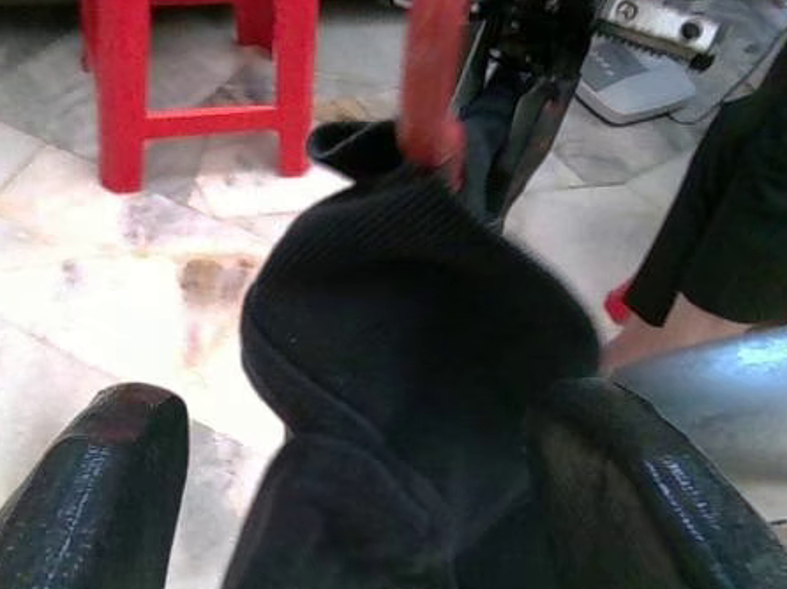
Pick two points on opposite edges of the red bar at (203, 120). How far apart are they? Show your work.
True span: about 20.6 cm
Edges: (146, 125), (280, 115)
Apparent span = sqrt((280 - 146)^2 + (125 - 115)^2) = 134 px
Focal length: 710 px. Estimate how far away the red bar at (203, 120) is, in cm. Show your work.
Depth = focal length * true span / apparent span = 710 * 20.6 / 134 = 109.1 cm
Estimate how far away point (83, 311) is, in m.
0.97
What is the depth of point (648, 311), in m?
0.83
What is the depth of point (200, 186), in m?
1.14
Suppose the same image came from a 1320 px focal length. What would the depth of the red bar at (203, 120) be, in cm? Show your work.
Depth = focal length * true span / apparent span = 1320 * 20.6 / 134 = 202.9 cm
